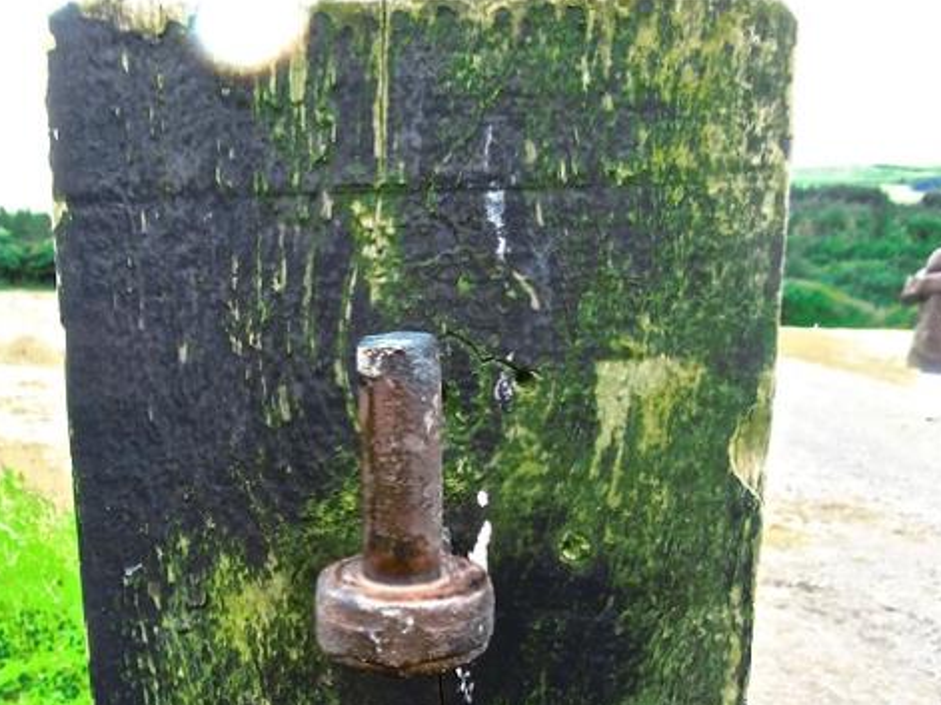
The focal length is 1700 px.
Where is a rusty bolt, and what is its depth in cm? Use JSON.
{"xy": [402, 532], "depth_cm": 40.7}
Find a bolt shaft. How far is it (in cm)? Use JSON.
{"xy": [400, 456], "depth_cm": 40.3}
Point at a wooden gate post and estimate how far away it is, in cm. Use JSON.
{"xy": [546, 472], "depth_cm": 43.1}
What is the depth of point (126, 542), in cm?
43.6
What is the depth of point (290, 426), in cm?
42.9
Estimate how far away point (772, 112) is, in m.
0.421
